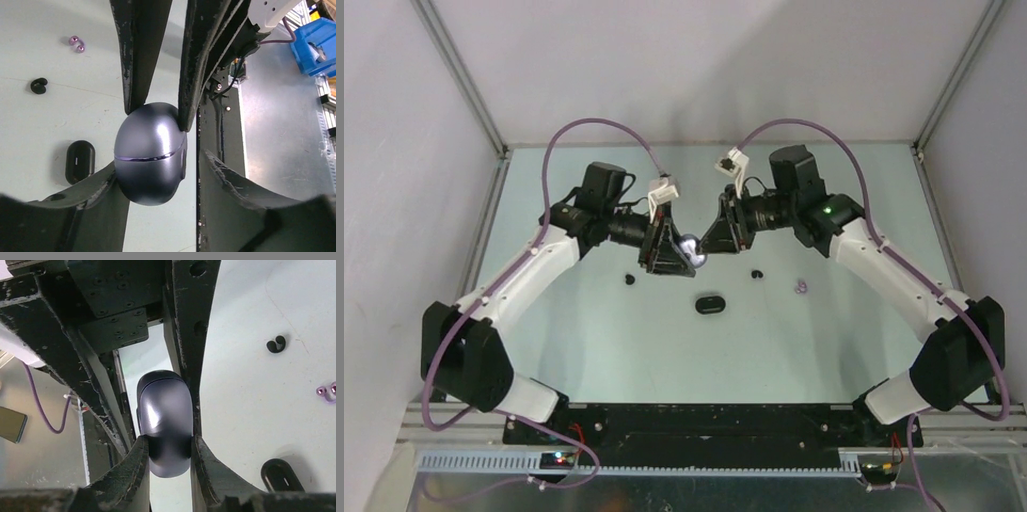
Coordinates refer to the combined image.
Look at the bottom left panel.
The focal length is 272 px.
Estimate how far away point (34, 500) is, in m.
0.033
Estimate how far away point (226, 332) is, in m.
0.449
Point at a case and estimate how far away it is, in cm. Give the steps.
Location: (164, 408)
Opposite edges: (164, 369), (164, 477)
Size in pixels = 477 − 369 = 108 px
Real size ≈ 5.8 cm
Depth = focal length × real size / size in pixels = 272 × 5.8 / 108 = 14.6 cm
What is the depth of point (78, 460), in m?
0.551
